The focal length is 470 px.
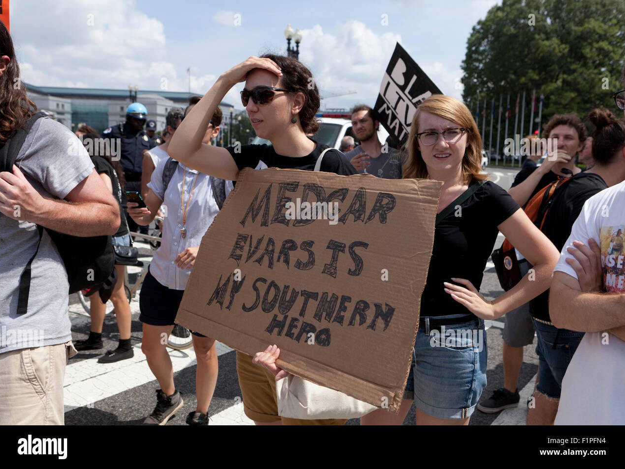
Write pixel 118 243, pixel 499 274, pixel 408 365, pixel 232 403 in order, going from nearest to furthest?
pixel 408 365 → pixel 499 274 → pixel 232 403 → pixel 118 243

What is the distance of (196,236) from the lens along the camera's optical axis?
10.2 ft

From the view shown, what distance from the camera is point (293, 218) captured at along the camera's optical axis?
1975 millimetres

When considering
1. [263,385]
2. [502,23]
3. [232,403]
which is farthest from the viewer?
[502,23]

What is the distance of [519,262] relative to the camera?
2.94 meters

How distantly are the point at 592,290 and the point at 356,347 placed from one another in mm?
799

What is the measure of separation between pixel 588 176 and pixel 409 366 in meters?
1.96

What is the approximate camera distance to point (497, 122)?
56161mm

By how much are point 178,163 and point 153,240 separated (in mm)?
2038

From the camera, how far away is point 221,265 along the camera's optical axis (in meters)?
2.08

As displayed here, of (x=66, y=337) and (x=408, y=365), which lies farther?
(x=66, y=337)

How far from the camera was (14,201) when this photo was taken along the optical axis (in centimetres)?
165

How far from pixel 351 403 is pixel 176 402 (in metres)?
2.03

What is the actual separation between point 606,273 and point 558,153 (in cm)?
224

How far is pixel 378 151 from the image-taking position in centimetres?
510

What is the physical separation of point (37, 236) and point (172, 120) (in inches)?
88.0

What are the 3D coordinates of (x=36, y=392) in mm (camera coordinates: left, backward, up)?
(1010, -1717, -578)

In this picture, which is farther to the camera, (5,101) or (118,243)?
(118,243)

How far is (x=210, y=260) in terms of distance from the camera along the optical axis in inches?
83.5

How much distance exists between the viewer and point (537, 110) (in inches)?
2000

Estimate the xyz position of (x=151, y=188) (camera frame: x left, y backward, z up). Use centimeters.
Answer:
(114, -332, 32)

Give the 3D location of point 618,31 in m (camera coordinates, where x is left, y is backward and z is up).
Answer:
(-31.89, -49.02, 21.15)

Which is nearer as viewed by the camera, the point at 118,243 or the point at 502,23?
the point at 118,243
